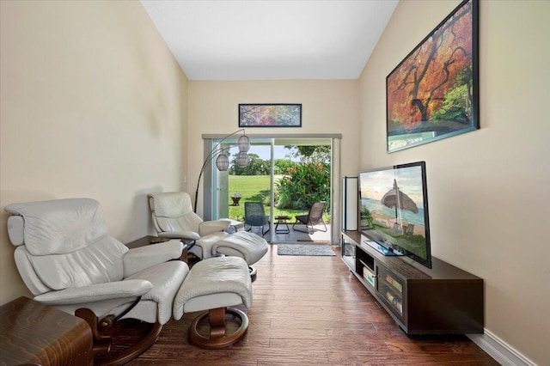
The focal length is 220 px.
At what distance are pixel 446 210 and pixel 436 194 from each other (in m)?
0.17

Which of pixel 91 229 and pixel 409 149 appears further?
pixel 409 149

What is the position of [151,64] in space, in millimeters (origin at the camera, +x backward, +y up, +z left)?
(-2770, 1467, 1531)

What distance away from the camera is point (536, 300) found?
3.92 feet

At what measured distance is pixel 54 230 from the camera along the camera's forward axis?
4.26ft

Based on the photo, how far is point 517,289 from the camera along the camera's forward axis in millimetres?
1283

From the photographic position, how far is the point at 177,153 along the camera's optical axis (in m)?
3.63

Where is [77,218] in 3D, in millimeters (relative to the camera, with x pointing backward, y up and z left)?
(-1463, -234, 1293)

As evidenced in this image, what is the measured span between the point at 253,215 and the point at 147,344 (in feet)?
8.35

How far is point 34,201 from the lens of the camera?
4.53 feet

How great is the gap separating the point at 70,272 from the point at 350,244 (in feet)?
8.63

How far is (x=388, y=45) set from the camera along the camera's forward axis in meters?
2.83

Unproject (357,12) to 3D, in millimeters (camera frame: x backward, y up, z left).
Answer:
(-2576, 1970, -958)

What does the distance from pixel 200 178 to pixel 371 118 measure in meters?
3.06

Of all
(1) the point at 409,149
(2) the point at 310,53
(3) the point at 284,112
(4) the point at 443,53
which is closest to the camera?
(4) the point at 443,53

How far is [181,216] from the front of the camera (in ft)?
9.86

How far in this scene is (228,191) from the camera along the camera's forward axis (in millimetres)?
4176

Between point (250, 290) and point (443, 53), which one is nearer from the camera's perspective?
point (250, 290)

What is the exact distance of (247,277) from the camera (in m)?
1.67

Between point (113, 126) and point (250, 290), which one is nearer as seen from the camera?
point (250, 290)

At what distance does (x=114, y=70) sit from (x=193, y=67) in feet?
6.01

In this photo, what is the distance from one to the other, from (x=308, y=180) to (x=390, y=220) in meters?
2.71

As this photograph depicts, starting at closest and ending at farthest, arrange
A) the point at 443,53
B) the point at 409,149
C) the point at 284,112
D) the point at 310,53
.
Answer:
1. the point at 443,53
2. the point at 409,149
3. the point at 310,53
4. the point at 284,112
